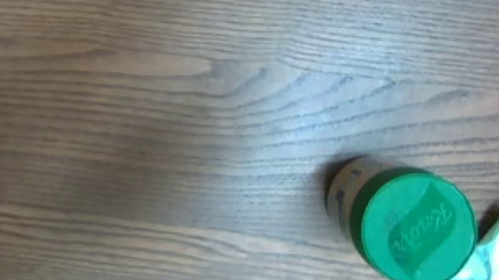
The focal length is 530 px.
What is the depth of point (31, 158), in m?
0.391
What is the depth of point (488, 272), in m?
0.090
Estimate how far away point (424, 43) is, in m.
0.382
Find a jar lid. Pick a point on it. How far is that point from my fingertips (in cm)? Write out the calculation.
Where the fingertips would meet: at (177, 275), depth ≈ 9.5 cm
Jar lid: at (416, 233), depth ≈ 29.7 cm
Forward = object depth − fingertip depth = 29.7 − 9.5 = 20.2 cm
Right of the fingertips ≈ 13.2 cm
Down from the fingertips ≈ 4.8 cm
Distance = √(forward² + right² + down²) = √(20.2² + 13.2² + 4.8²) = 24.6 cm
